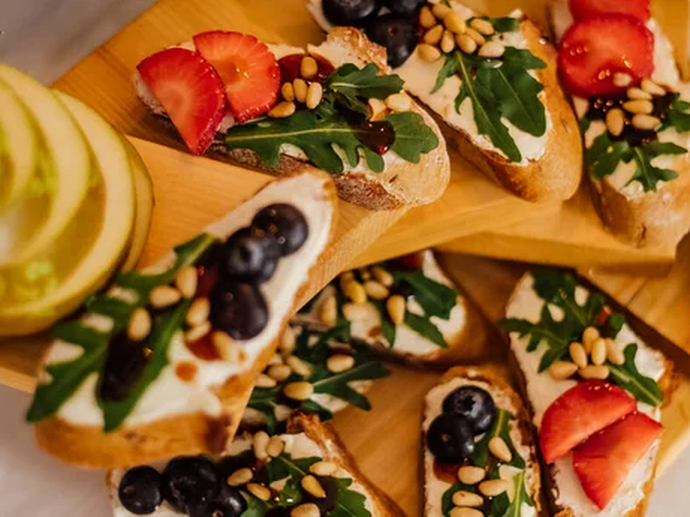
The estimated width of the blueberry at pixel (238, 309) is 1.4 cm.
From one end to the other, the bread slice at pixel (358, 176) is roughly 9.9 cm.
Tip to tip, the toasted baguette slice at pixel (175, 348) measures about 9.5 cm.
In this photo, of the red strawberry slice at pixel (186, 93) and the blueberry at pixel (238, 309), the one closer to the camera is the blueberry.
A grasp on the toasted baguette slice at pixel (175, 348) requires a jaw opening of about 4.6 cm.
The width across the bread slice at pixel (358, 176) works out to 4.7 cm.
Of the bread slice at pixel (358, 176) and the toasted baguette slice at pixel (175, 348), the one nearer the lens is the toasted baguette slice.
